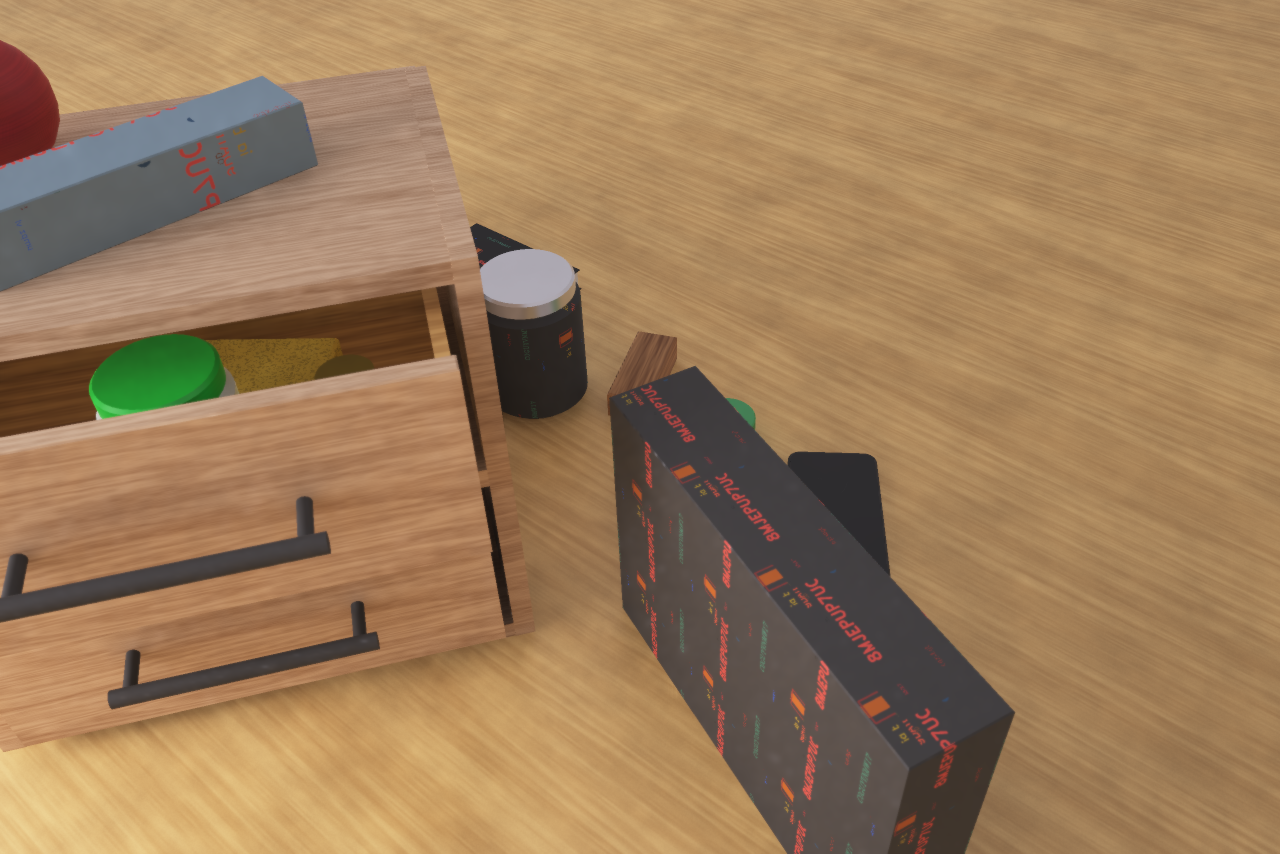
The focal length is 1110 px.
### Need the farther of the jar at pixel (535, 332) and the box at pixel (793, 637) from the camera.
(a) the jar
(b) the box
a

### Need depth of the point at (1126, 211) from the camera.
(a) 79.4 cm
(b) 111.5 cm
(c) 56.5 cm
b

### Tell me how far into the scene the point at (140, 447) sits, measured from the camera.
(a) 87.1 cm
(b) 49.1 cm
b

